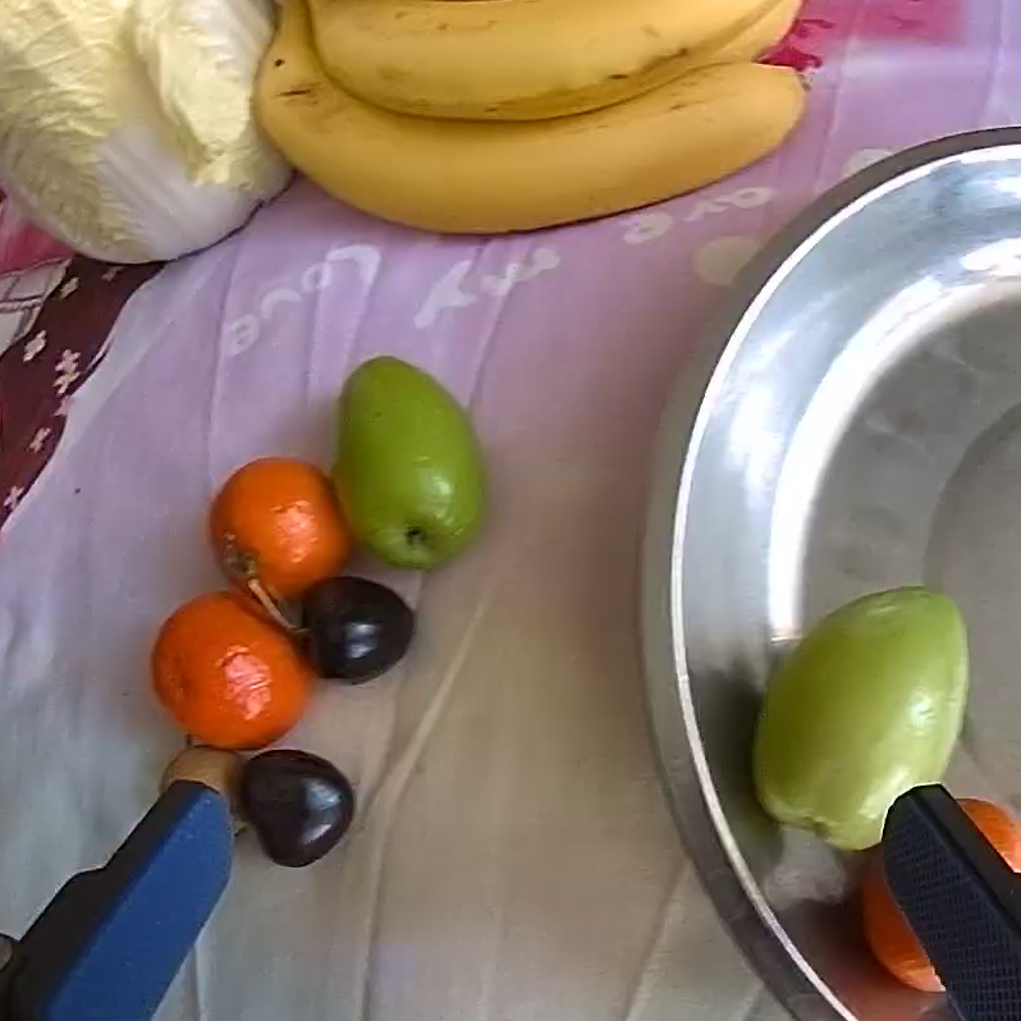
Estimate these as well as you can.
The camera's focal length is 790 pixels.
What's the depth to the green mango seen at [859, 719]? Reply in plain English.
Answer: Estimated at 0.129 meters.
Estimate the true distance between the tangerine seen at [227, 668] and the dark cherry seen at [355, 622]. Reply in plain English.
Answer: I get 0.032 meters.
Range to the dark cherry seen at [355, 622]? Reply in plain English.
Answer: Roughly 0.178 meters.
